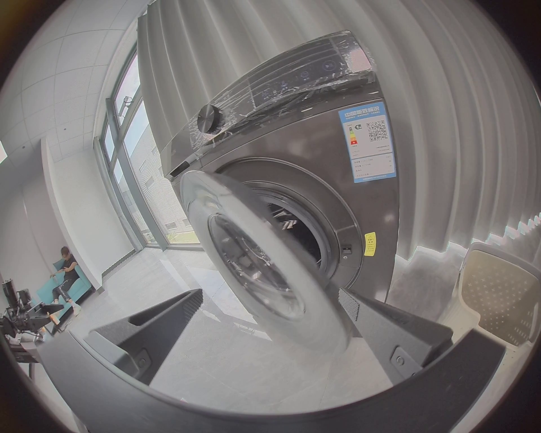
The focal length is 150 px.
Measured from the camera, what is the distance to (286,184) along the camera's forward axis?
0.263 meters

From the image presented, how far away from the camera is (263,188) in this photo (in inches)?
11.46

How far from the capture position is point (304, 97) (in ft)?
0.562

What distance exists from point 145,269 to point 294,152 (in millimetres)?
2551

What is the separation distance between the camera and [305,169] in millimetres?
231

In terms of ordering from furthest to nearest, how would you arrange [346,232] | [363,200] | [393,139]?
[346,232]
[363,200]
[393,139]

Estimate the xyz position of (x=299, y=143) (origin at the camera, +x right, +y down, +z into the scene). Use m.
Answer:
(0.045, -0.115, 0.213)

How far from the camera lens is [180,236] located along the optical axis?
1952 mm

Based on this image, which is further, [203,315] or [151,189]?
[151,189]

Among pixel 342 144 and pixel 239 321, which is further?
pixel 239 321

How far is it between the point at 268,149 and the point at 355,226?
20.3 centimetres

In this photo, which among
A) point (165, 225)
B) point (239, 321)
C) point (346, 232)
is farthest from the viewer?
point (165, 225)

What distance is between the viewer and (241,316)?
2.286ft

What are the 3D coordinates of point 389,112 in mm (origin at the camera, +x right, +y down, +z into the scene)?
(162, -143, 138)

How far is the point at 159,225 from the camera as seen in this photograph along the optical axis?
207.9cm

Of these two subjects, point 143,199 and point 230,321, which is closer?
point 230,321

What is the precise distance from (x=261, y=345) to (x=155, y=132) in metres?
1.499

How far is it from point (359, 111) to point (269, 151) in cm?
15.4

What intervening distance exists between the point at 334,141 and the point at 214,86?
2.608ft

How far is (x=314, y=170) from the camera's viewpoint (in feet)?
0.739

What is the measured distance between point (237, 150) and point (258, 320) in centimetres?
75.9

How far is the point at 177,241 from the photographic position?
208.1cm

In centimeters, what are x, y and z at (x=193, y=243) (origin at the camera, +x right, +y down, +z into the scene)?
(-106.6, 38.2, 185.5)
